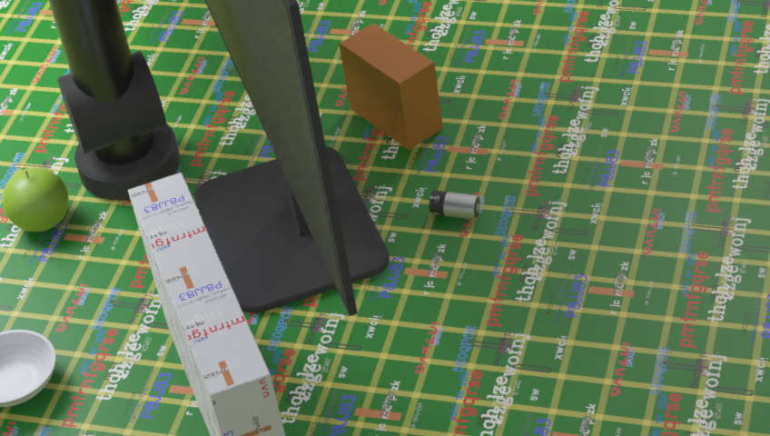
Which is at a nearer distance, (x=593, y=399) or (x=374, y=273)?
(x=593, y=399)

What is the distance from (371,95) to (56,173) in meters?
0.375

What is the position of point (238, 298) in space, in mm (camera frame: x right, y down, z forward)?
(-153, 84, 1915)

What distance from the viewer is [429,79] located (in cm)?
203.1

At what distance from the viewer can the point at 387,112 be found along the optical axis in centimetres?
206.2

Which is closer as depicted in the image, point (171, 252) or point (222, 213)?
point (171, 252)

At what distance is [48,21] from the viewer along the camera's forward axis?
233.6 centimetres

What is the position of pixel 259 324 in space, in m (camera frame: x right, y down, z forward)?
(-0.130, 0.110, 1.898)

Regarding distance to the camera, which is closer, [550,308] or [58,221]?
[550,308]

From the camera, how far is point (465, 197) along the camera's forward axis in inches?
77.24

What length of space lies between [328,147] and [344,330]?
27.7cm

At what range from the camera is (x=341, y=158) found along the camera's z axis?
206.0cm

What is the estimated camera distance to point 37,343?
1891mm

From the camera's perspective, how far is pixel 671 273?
187.9cm

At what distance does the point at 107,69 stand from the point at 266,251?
25.8 cm

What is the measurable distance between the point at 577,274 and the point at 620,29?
16.15 inches

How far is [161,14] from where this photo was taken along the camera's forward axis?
7.603 feet
